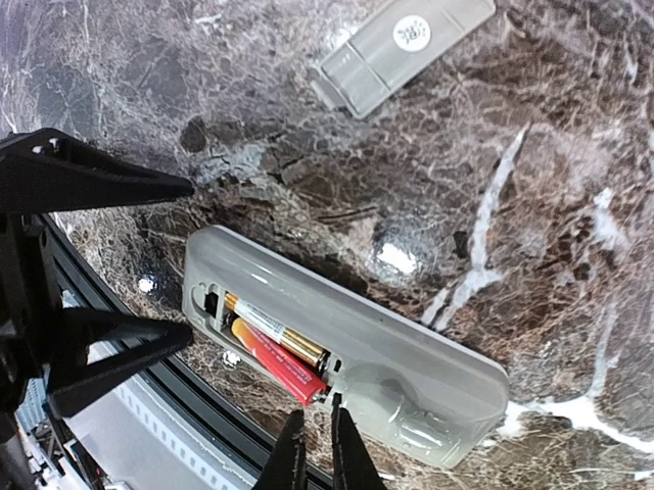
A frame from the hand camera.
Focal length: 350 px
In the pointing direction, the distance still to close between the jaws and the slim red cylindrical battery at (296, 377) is 2.0 cm.
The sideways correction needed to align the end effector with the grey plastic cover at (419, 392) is 2.9 cm to the right.
